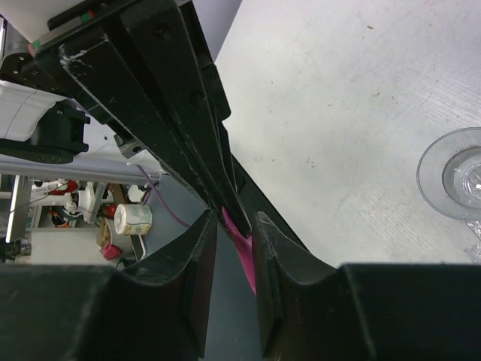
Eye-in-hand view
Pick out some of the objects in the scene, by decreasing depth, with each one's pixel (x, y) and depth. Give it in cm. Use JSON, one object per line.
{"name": "white bucket", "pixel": [128, 219], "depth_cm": 95.1}
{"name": "crumpled clear plastic", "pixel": [473, 252], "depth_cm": 33.7}
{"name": "clear glass bowl", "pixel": [449, 172], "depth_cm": 31.1}

